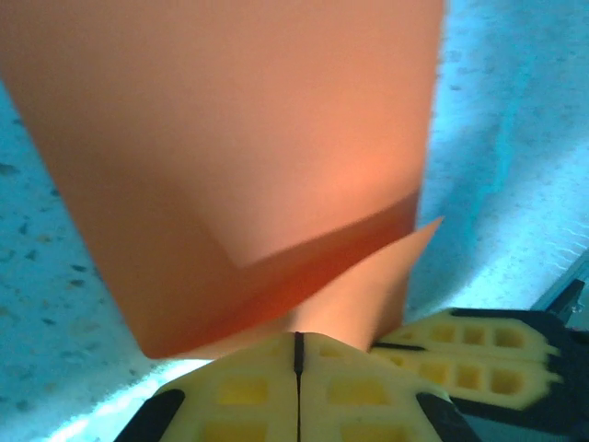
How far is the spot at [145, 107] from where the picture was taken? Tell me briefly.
It's about 64 millimetres away.

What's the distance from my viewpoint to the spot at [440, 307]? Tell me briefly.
The camera is 187 millimetres from the spot at [440, 307].

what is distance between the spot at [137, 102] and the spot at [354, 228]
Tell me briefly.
Around 74 millimetres, point to point.

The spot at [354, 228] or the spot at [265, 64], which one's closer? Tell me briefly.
I'd say the spot at [265, 64].

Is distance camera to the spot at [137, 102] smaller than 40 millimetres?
no

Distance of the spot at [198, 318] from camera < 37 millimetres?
no

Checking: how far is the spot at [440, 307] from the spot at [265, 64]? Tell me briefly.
Somewhere around 159 millimetres.

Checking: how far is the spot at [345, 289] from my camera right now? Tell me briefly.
120 millimetres from the camera.

